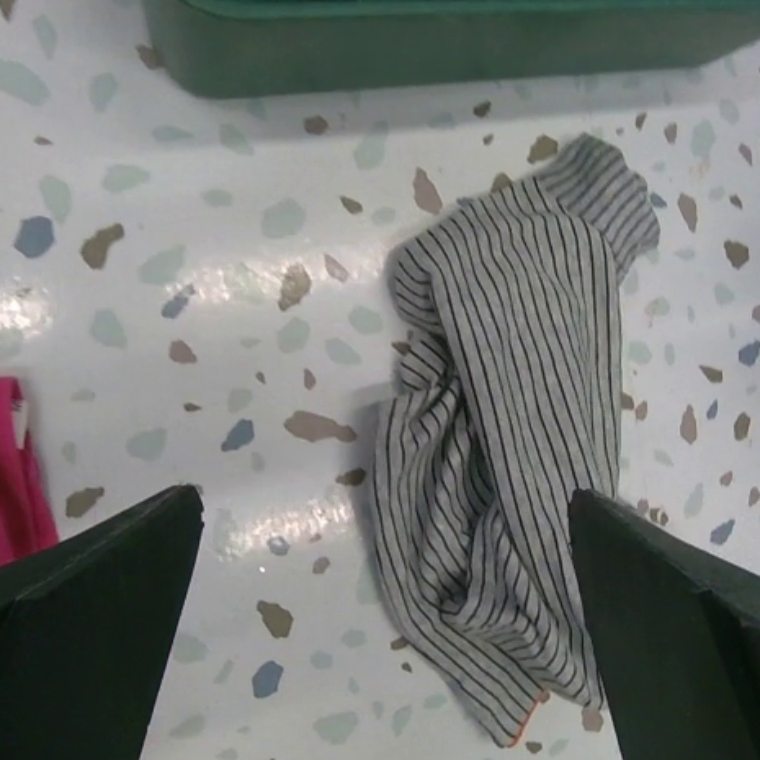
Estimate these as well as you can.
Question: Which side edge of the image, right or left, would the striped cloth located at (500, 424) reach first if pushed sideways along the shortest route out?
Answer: Right

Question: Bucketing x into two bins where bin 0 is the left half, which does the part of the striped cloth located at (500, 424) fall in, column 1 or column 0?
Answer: Column 1

